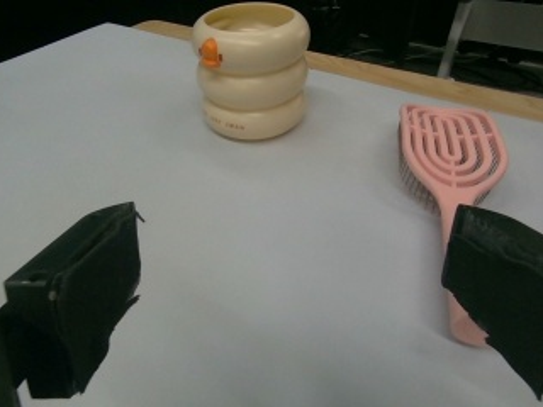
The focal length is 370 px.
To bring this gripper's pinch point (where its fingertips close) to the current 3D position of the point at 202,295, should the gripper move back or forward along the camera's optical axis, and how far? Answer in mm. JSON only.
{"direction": "forward", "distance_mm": 115}

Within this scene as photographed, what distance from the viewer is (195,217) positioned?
278 millimetres

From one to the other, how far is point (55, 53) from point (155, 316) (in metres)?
0.489

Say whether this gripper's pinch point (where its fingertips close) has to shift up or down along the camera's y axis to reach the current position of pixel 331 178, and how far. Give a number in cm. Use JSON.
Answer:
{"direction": "up", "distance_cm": 2.7}

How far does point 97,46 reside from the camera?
21.18 inches

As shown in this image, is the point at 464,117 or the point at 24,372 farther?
the point at 464,117

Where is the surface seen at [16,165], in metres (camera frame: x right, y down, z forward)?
(-0.238, -0.036, 0.330)

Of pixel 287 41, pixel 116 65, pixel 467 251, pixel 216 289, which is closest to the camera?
pixel 467 251

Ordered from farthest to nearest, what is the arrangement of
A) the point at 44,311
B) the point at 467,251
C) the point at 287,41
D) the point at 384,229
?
the point at 287,41, the point at 384,229, the point at 467,251, the point at 44,311

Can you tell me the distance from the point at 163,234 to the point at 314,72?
29.6 centimetres

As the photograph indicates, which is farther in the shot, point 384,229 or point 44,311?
point 384,229

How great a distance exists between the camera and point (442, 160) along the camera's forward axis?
28.1 cm

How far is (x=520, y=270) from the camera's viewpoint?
0.071 metres

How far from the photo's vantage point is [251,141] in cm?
35.0

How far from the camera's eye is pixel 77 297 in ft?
0.207

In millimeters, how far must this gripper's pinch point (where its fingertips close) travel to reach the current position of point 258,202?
177

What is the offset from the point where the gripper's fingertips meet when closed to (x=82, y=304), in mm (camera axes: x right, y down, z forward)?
(-37, 12, -48)

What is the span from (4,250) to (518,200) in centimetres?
38.2

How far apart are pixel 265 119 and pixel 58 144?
0.207m

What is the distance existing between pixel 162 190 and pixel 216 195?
0.046 m

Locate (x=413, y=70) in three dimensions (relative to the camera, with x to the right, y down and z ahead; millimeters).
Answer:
(675, -639, 1794)

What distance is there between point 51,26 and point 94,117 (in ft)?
1.688

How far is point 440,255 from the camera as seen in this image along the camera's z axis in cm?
24.9

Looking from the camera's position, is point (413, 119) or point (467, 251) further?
point (413, 119)

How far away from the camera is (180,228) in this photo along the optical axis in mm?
270

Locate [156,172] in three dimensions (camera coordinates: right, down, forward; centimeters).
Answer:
(-10.1, -2.7, 31.8)

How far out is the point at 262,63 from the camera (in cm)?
29.4
